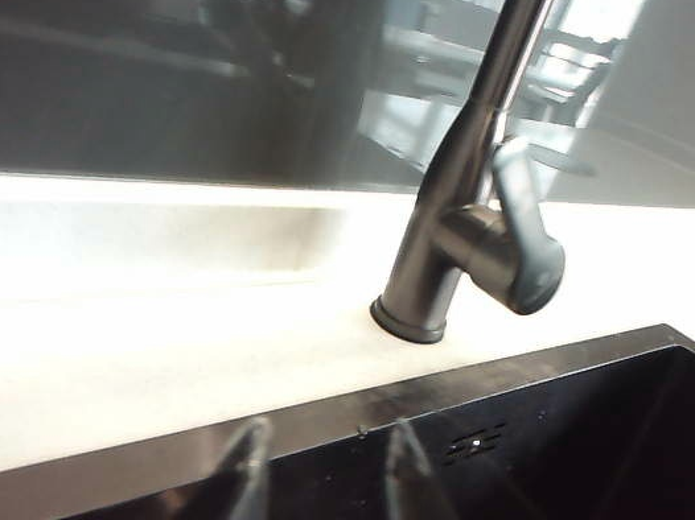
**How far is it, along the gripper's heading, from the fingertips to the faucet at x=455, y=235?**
20.7 centimetres.

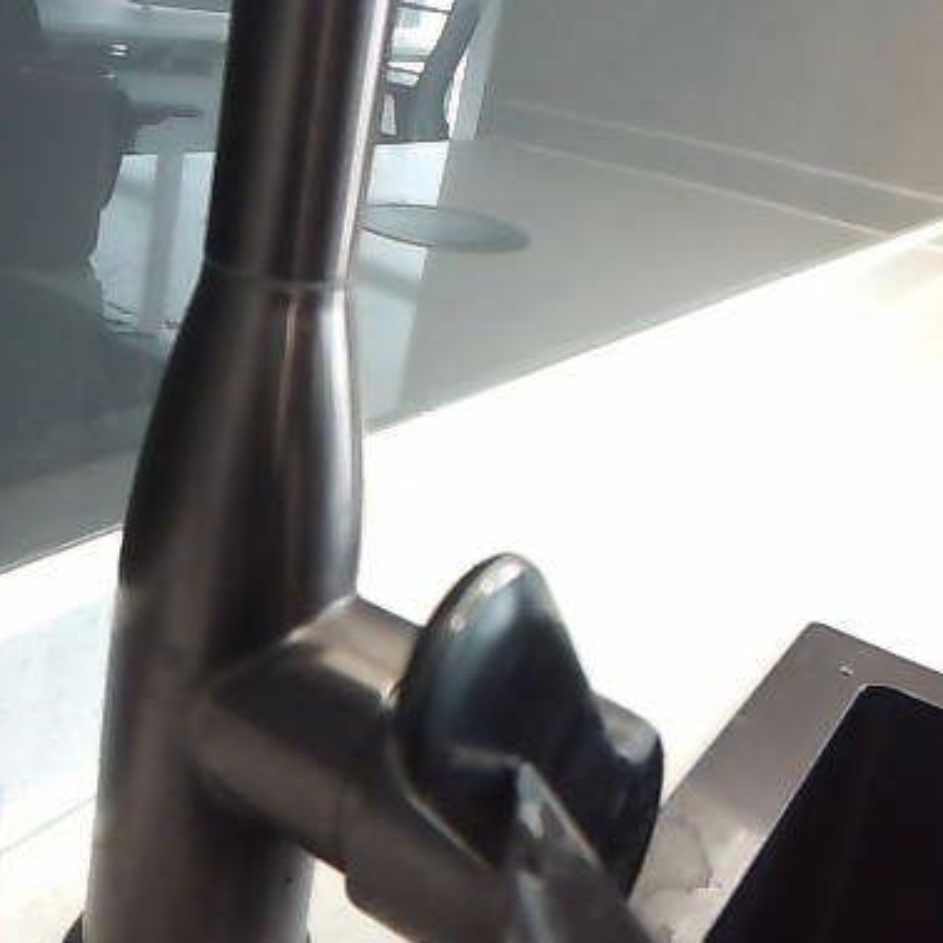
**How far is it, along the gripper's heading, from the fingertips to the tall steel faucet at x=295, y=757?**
5.1 centimetres.

